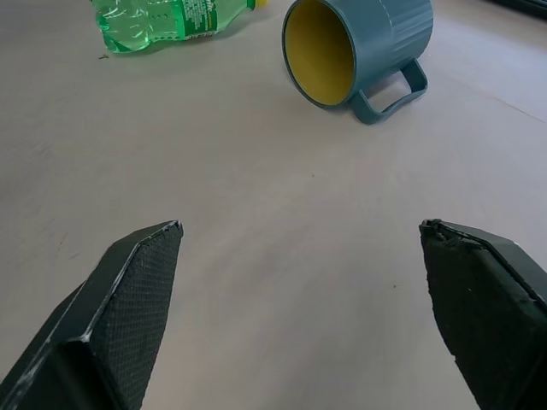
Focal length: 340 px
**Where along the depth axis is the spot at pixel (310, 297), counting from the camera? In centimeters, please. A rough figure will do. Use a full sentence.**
From the lens, the spot at pixel (310, 297) is about 18 cm away.

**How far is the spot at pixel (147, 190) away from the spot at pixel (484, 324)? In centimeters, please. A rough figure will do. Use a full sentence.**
Between the spot at pixel (147, 190) and the spot at pixel (484, 324), the distance is 20 cm.

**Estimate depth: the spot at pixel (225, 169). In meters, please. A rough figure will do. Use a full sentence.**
The spot at pixel (225, 169) sits 0.23 m from the camera.

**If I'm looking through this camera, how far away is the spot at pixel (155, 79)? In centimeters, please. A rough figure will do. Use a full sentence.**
Measured from the camera, the spot at pixel (155, 79) is 29 cm away.

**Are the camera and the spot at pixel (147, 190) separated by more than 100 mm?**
yes

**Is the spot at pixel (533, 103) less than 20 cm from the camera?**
no

